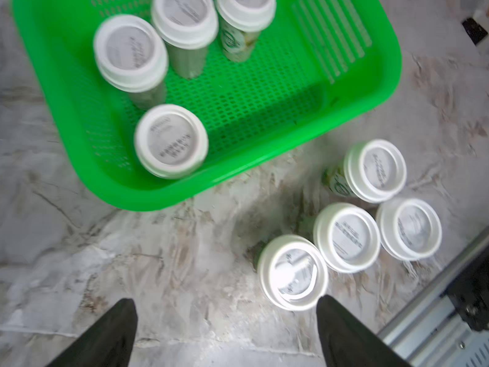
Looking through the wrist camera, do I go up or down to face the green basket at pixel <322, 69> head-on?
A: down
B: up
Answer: B
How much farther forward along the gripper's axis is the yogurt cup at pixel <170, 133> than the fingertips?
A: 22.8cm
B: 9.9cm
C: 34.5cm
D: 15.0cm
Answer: D
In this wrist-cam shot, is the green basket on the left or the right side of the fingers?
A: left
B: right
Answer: B
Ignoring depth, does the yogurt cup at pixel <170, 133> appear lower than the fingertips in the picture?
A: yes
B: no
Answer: B
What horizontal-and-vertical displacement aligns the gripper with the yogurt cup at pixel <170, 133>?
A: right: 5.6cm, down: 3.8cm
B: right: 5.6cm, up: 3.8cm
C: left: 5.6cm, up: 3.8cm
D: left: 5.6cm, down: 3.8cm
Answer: C
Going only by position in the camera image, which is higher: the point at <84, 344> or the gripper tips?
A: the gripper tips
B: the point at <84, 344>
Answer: A
